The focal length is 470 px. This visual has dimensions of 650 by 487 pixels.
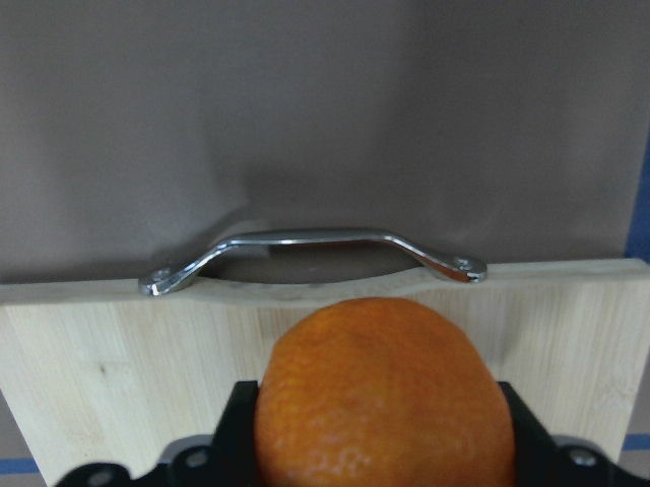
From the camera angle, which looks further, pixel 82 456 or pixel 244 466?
pixel 82 456

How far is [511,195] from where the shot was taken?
0.17 m

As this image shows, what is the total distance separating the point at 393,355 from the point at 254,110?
0.09 m

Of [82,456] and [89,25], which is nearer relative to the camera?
[89,25]

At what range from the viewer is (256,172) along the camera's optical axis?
0.17 m

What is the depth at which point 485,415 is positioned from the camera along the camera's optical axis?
4.31 inches

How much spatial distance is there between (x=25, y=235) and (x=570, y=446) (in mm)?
194

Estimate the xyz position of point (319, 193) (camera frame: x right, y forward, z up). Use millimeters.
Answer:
(-3, 168, 19)

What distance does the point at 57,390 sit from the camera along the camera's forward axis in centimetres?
18.5

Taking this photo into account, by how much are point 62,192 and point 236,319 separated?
0.260 feet

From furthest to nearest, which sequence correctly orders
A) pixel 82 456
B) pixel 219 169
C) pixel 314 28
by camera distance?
pixel 82 456
pixel 219 169
pixel 314 28

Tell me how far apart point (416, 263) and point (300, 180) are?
53 mm

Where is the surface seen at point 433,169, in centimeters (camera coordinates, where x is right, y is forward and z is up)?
(3.7, 16.3, 2.6)

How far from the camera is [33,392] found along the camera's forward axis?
186mm

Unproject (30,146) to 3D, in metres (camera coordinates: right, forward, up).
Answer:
(-0.105, 0.166, 0.035)

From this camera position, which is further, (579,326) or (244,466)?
(579,326)

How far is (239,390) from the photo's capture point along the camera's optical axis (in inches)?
5.57

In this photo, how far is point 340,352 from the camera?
115mm

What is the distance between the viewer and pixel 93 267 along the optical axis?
0.18 m

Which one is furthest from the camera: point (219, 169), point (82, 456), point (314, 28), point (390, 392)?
point (82, 456)

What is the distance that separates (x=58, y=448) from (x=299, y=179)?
155 millimetres

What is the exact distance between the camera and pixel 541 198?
0.17 m

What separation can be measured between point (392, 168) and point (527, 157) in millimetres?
46
